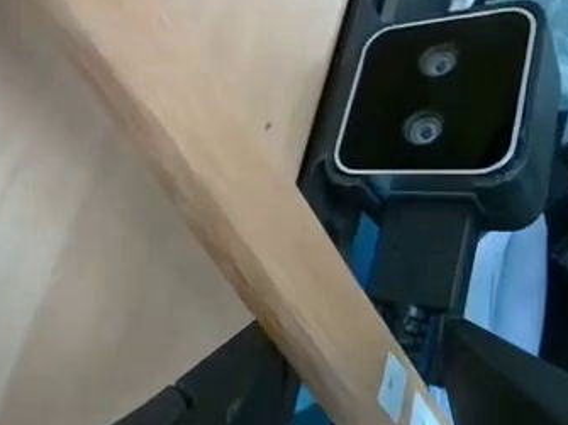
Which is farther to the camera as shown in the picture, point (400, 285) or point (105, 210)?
point (400, 285)

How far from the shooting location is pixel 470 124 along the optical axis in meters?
0.12

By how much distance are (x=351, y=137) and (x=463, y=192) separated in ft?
0.11

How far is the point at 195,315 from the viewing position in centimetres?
10.7

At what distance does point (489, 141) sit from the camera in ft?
0.39

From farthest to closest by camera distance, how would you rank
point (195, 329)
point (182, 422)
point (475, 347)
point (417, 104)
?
point (417, 104) → point (195, 329) → point (475, 347) → point (182, 422)

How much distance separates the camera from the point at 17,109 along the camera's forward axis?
0.272 ft

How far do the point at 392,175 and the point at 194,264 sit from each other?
2.05 inches

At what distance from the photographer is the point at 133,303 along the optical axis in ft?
0.31

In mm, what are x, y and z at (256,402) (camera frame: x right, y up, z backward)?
(-4, -27, -76)

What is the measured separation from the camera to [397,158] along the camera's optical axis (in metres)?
0.13

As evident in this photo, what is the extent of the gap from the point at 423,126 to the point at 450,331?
0.176 ft

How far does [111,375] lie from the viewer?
0.09m

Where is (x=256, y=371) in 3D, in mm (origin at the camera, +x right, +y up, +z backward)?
(-4, -23, -78)

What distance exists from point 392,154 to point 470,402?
2.51 inches

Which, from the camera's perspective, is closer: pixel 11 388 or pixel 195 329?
pixel 11 388

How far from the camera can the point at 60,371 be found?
85 millimetres

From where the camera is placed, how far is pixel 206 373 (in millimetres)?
77

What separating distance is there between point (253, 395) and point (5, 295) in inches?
1.50

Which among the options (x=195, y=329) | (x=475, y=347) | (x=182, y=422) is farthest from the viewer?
(x=195, y=329)

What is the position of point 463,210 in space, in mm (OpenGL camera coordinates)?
(41, 0, -123)

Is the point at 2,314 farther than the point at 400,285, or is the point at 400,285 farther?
the point at 400,285
